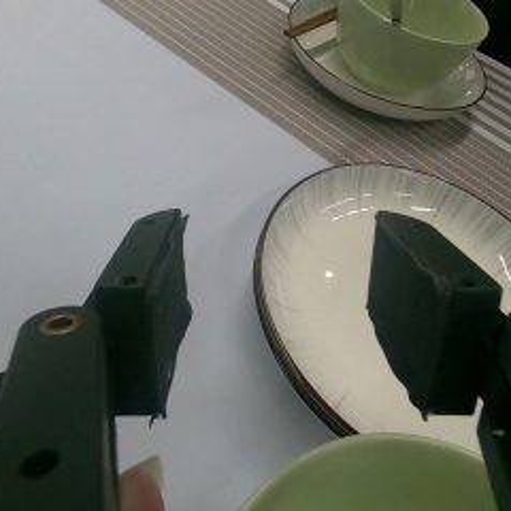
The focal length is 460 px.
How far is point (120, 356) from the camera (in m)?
0.08
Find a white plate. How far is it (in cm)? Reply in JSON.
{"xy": [439, 101], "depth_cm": 38.5}
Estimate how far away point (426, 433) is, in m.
0.21
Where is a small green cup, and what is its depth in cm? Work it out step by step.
Pixel: (401, 56)
Edges: (339, 46), (475, 46)
Size in the image = 475 - 339 = 136 px
True size ≈ 10.2 cm
Distance from the camera = focal length * true size / size in the image = 460 * 10.2 / 136 = 34.5 cm
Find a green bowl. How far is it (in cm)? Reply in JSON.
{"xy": [373, 471], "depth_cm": 13.5}
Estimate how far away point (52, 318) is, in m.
0.08
